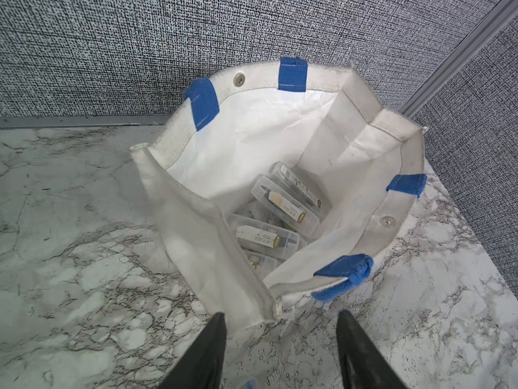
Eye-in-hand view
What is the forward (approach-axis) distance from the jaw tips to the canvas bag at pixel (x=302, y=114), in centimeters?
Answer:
27.7 centimeters
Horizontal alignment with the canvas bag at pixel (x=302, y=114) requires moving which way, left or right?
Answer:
right
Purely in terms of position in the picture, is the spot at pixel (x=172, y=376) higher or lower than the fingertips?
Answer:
lower
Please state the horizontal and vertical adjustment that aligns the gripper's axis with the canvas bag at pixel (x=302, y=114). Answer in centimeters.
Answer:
right by 3.7 centimeters; up by 4.6 centimeters
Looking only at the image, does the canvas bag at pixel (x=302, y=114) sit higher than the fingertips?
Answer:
yes
